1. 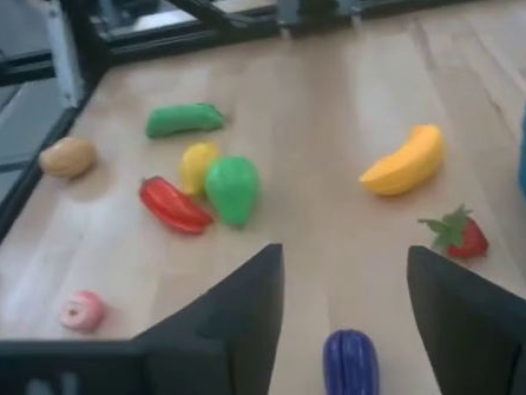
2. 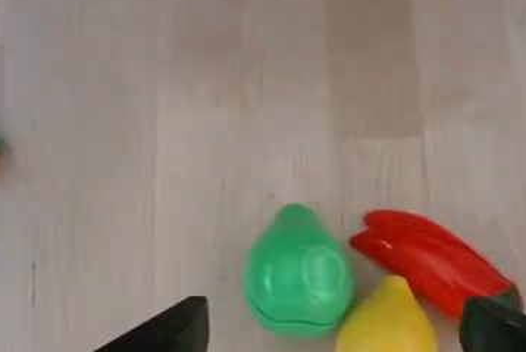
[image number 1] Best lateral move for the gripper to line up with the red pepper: left.
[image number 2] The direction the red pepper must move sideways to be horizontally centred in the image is left.
